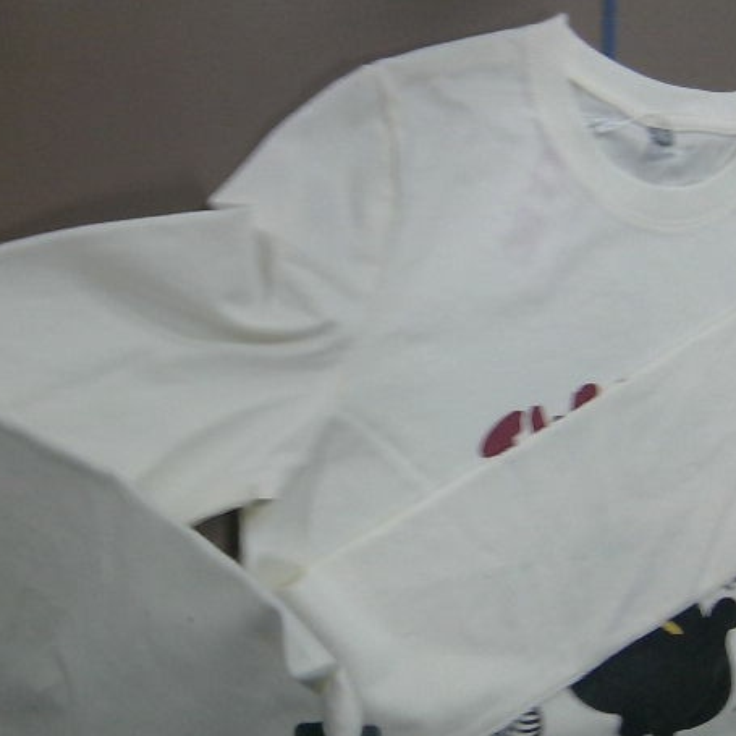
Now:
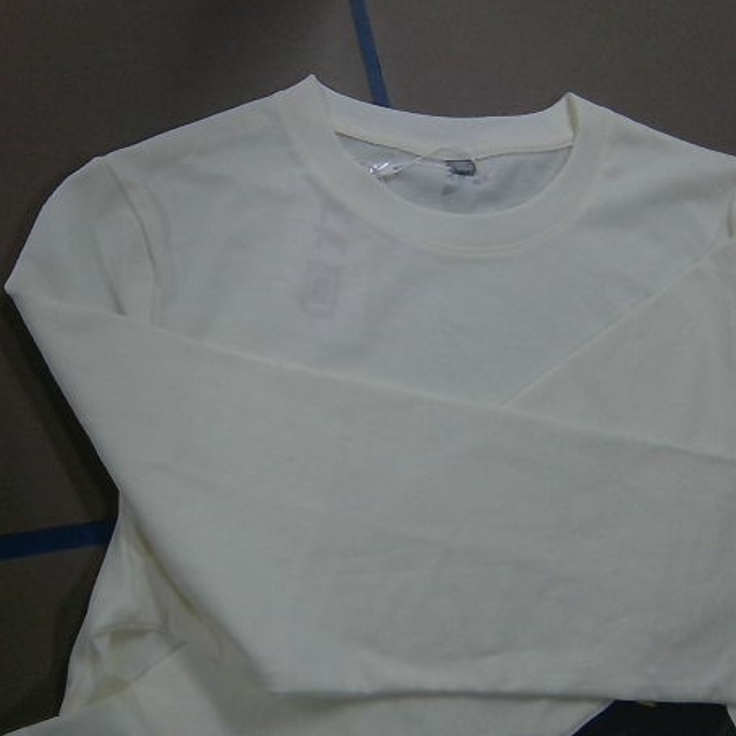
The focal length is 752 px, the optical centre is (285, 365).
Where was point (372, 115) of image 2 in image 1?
[602, 68]
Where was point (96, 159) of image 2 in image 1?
[366, 67]
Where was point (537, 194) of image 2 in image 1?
[712, 177]
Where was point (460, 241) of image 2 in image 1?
[642, 211]
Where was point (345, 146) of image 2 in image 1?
[571, 94]
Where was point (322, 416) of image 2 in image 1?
[504, 355]
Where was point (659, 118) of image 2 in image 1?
out of view
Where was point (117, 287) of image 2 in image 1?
[360, 201]
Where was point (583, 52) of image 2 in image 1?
out of view
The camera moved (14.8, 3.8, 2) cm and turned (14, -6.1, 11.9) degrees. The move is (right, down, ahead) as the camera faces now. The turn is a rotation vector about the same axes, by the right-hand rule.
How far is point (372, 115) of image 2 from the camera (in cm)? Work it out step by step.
Match in image 1: (602, 68)
Lens distortion: small
Without the rotation = (602, 68) rotated by (-14, 6.1, -11.9) degrees = (624, 192)
Disparity in x = 624 - 372 = 252 px
Pixels from centre = 624 - 285 = 339 px
Depth = (focal length * move right - pixels from centre * move ahead) / disparity = (752 * 14.8 - 339 * 2) / 252 = (11129.6 - 678) / 252 = 10451.6 / 252 = 41.5 cm
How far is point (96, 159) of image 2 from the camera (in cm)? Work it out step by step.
Match in image 1: (366, 67)
Lens distortion: small
Without the rotation = (366, 67) rotated by (-14, 6.1, -11.9) degrees = (398, 243)
Disparity in x = 398 - 96 = 302 px
Pixels from centre = 398 - 285 = 113 px
Depth = (focal length * move right - pixels from centre * move ahead) / disparity = (752 * 14.8 - 113 * 2) / 302 = (11129.6 - 226) / 302 = 10903.6 / 302 = 36.1 cm
